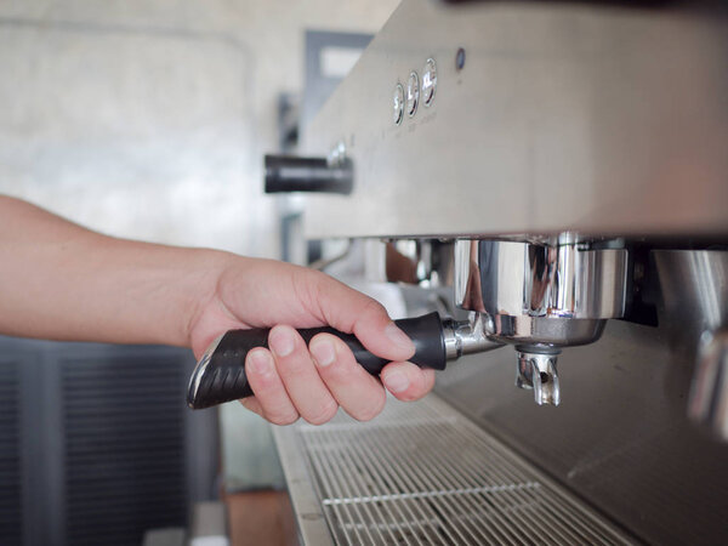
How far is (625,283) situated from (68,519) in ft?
5.88

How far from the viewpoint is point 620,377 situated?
484 millimetres

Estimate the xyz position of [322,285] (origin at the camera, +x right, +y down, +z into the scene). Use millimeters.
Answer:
(-37, 11, 530)

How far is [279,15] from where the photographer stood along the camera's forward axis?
1.88 meters

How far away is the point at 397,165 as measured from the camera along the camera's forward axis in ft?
1.32

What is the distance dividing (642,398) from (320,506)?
27 cm

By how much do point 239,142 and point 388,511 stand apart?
62.1 inches

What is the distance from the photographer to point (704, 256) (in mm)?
387

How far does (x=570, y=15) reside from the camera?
0.21 m

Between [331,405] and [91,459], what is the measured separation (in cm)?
148

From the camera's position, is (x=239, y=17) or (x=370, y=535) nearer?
(x=370, y=535)

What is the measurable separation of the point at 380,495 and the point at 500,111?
0.38 m

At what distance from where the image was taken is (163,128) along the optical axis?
1.85m

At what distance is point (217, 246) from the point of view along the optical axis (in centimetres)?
189

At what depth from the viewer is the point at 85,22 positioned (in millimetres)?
1775

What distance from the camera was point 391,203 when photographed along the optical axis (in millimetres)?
424

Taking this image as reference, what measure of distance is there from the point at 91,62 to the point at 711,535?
1.91 m

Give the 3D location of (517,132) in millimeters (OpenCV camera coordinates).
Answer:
(63, -58, 249)

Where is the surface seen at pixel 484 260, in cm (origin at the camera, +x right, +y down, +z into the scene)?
(7, -1, 35)

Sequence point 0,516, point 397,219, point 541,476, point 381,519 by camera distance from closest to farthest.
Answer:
point 397,219
point 381,519
point 541,476
point 0,516

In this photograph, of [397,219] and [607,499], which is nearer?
[397,219]

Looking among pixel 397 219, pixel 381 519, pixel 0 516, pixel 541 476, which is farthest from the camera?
pixel 0 516

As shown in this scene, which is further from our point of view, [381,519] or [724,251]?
[381,519]
